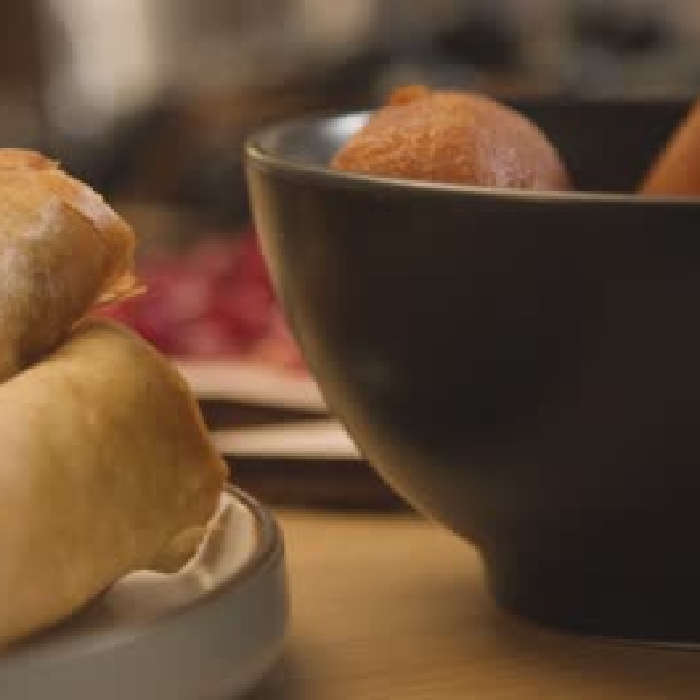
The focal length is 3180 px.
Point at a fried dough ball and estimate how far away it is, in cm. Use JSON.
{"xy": [454, 144], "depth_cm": 61.4}
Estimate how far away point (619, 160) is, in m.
0.709
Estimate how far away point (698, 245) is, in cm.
55.8
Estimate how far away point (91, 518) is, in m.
0.546
